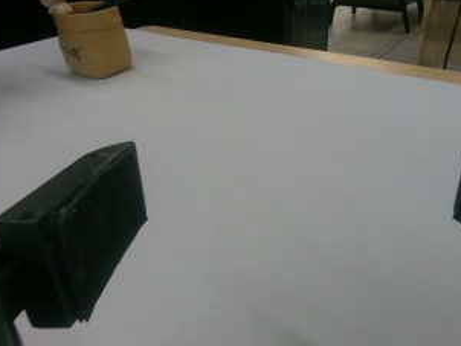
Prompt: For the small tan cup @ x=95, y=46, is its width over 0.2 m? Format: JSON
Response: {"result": false}

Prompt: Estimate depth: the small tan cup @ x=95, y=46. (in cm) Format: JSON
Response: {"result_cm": 39.0}

